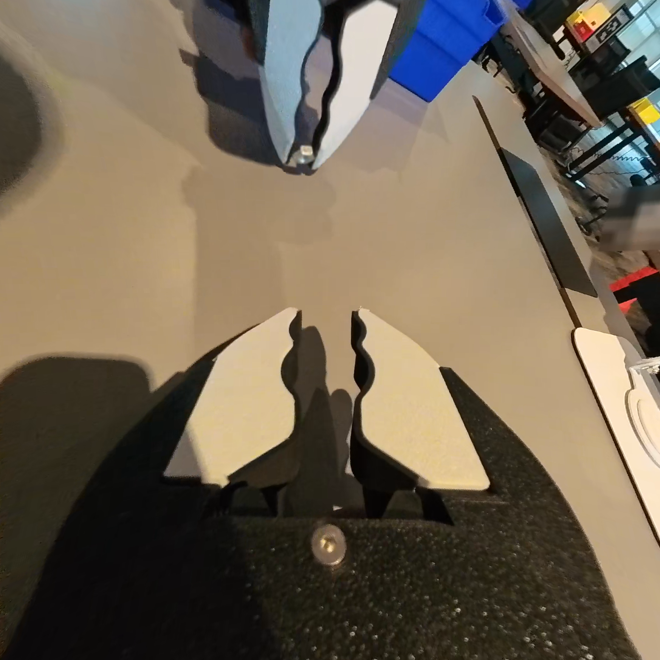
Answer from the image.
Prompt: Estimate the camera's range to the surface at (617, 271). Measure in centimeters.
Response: Depth: 335 centimeters.

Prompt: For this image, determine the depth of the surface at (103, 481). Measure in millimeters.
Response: Roughly 60 millimeters from the viewpoint.

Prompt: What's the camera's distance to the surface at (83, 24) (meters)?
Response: It's roughly 0.18 meters from the lens.

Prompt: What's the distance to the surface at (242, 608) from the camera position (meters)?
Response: Maybe 0.04 meters.

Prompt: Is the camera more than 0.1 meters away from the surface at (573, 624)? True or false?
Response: false

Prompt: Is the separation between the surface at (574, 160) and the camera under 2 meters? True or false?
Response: false

